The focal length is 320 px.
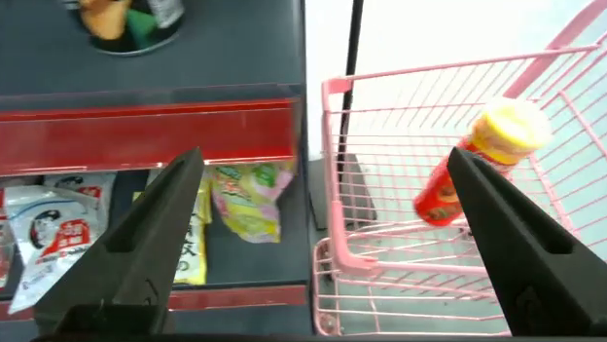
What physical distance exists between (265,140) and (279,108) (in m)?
0.02

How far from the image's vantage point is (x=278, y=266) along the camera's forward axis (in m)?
0.53

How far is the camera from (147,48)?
7.37 inches

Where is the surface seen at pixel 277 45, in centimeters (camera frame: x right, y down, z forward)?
(-1.6, -7.5, 18.9)

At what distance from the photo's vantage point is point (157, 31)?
185 mm

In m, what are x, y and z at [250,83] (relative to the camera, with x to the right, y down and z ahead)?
(-0.028, -0.046, 0.167)

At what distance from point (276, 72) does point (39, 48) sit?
0.15 meters

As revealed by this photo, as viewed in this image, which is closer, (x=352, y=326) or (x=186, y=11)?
(x=186, y=11)

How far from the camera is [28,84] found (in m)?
0.17

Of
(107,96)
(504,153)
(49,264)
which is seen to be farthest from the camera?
(49,264)

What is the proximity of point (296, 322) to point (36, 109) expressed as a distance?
0.77m

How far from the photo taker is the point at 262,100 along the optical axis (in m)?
0.17

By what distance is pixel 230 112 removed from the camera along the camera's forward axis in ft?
0.56

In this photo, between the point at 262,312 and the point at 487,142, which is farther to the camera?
the point at 262,312

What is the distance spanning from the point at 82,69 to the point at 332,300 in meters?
0.92

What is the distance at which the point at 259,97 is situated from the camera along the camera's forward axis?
17.1 centimetres

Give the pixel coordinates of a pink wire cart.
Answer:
[446,277]

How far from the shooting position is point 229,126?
0.577ft
